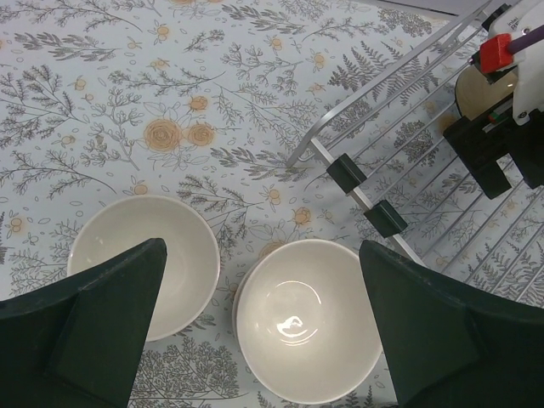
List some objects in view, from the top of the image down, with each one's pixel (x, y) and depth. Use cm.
metal dish rack: [392, 127], 40.9 cm
white bowl: [191, 272], 32.1 cm
white bowl: [306, 326], 29.8 cm

